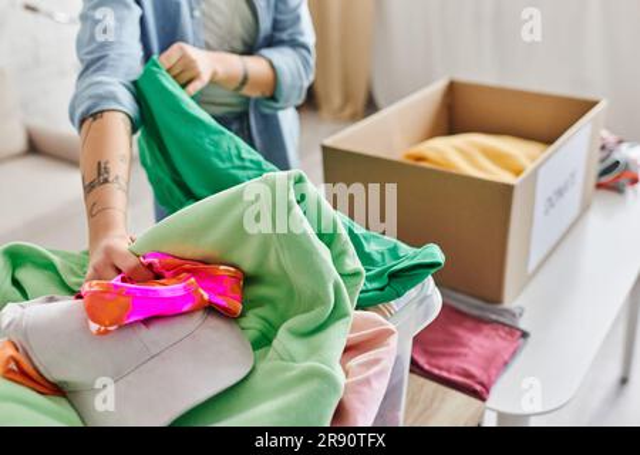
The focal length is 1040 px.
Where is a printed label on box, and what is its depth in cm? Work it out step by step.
Pixel: (558, 195)
Opposite edges: (531, 272), (589, 124)
Apparent size = √((589 - 531)² + (272 - 124)²) = 159 px
Real size ≈ 28.3 cm
Distance from the camera = focal length × real size / apparent size = 1040 × 28.3 / 159 = 185.1 cm
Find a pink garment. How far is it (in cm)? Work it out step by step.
Pixel: (464, 351)
Opposite edges: (413, 351), (515, 351)
Apparent size = 515 - 413 = 102 px
Real size ≈ 16.7 cm
Distance from the camera = focal length × real size / apparent size = 1040 × 16.7 / 102 = 170.3 cm
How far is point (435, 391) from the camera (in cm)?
165.6
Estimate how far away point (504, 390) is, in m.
1.630
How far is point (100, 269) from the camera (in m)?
1.237
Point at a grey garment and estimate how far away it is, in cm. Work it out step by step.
Pixel: (485, 309)
Opposite edges: (443, 296), (526, 333)
Apparent size = √((526 - 443)² + (333 - 296)²) = 91 px
Real size ≈ 15.5 cm
Distance from the camera = focal length × real size / apparent size = 1040 × 15.5 / 91 = 177.1 cm
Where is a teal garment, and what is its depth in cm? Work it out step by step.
Pixel: (229, 164)
Opposite edges: (138, 98), (417, 283)
Apparent size = √((417 - 138)² + (283 - 98)²) = 335 px
Real size ≈ 46.5 cm
Distance from the camera = focal length × real size / apparent size = 1040 × 46.5 / 335 = 144.4 cm
